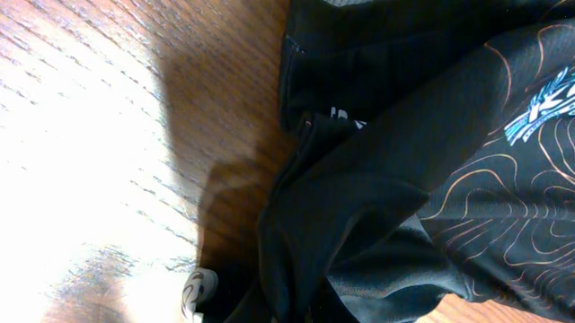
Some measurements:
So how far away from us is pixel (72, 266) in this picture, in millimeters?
119 mm
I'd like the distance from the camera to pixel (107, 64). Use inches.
3.8 in
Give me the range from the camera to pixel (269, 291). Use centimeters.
6.7 cm
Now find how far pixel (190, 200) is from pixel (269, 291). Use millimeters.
69 mm
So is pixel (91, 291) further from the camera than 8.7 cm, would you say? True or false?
true
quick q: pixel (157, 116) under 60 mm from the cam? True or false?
false
